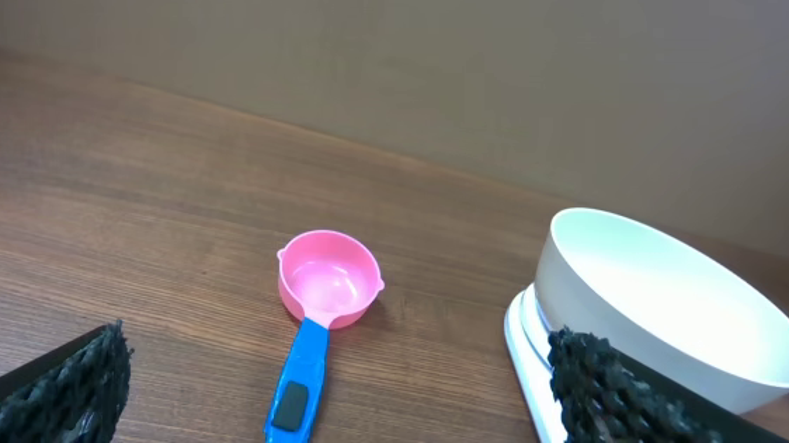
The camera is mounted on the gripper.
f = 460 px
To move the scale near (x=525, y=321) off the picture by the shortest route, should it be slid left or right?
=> Right
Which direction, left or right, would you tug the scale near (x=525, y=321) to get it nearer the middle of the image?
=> Left
